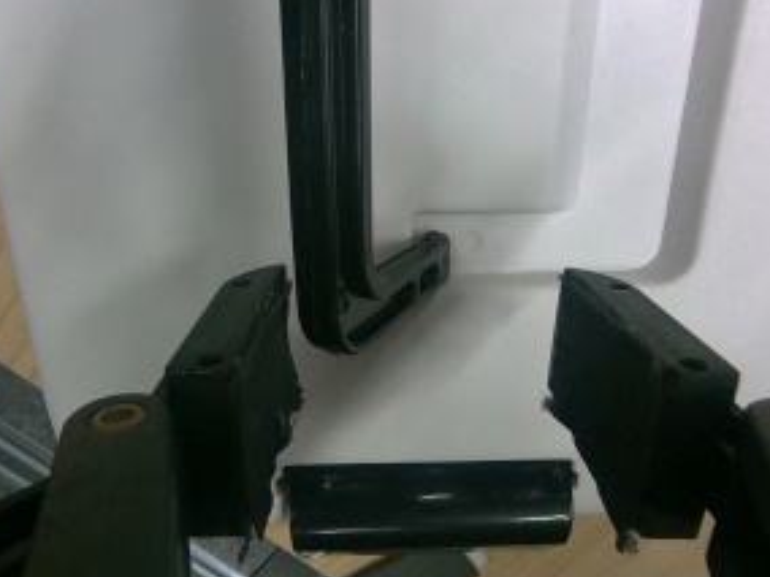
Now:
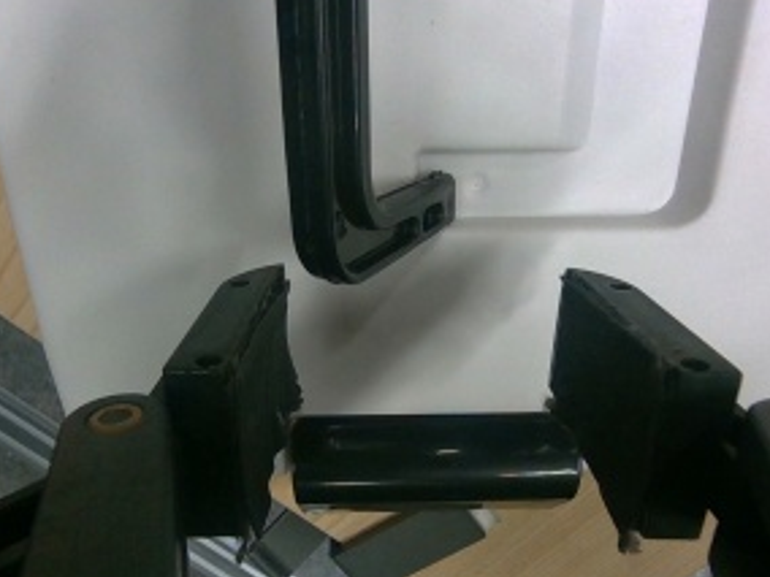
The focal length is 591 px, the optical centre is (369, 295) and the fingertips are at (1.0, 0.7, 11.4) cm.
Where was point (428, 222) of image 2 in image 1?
[424, 283]
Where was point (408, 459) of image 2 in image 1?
[401, 506]
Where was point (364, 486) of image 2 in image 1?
[360, 532]
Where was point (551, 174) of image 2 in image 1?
[544, 231]
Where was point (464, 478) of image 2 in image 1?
[457, 524]
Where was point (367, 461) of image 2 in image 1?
[362, 509]
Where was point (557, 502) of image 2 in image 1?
[548, 546]
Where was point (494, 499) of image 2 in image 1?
[487, 545]
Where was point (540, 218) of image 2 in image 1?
[534, 272]
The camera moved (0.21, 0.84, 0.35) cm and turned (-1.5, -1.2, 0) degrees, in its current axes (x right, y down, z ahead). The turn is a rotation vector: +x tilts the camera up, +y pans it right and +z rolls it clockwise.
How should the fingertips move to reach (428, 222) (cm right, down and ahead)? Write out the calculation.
Match in image 1: (424, 283)
Lens distortion: small
Corrected for the turn = (424, 283) rotated by (1.5, 1.2, 0) degrees = (437, 267)
Shift in y = 267 − 222 = 45 px
Pixels from centre = 267 − 295 = -28 px
Depth = (focal length × move down − pixels from centre × move ahead) ÷ shift = (591 × 0.84 − (-28) × 0.35) ÷ 45 = (496.44 − (-9.8)) ÷ 45 = 506.24 ÷ 45 = 11.2 cm
Right of the camera = (x − centre x) × depth ÷ focal length = (428 − 369) × 11.2 ÷ 591 = 1.1 cm
Down from the camera = (y − centre y) × depth ÷ focal length = (222 − 295) × 11.2 ÷ 591 = -1.4 cm
Offset = (right, down, depth) − fingertips = (1.1, -1.4, 11.2) − (1.0, 0.7, 11.4) = (0.1, -2.1, -0.2) cm
If I closed now, would that point be between the fingertips? no
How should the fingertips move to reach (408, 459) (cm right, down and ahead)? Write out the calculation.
Match in image 1: (401, 506)
Lens distortion: small
Corrected for the turn = (401, 506) rotated by (1.5, 1.2, 0) degrees = (413, 489)
Shift in y = 489 − 459 = 30 px
Pixels from centre = 489 − 295 = 194 px
Depth = (focal length × move down − pixels from centre × move ahead) ÷ shift = (591 × 0.84 − 194 × 0.35) ÷ 30 = (496.44 − 67.9) ÷ 30 = 428.54 ÷ 30 = 14.3 cm
Right of the camera = (x − centre x) × depth ÷ focal length = (408 − 369) × 14.3 ÷ 591 = 0.9 cm
Down from the camera = (y − centre y) × depth ÷ focal length = (459 − 295) × 14.3 ÷ 591 = 4.0 cm
Offset = (right, down, depth) − fingertips = (0.9, 4.0, 14.3) − (1.0, 0.7, 11.4) = (-0.1, 3.3, 2.9) cm
If I closed now, would that point be between the fingertips? no
